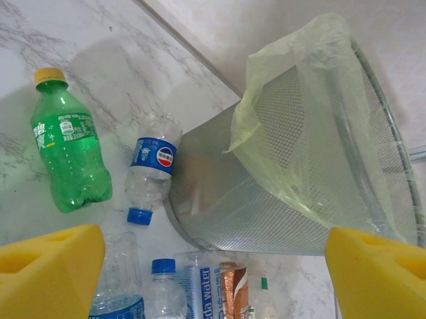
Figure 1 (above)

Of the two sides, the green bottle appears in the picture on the left.
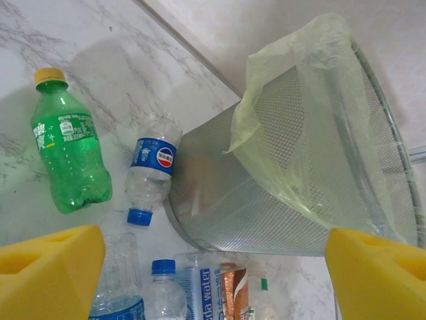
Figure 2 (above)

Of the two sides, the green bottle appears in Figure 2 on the left.
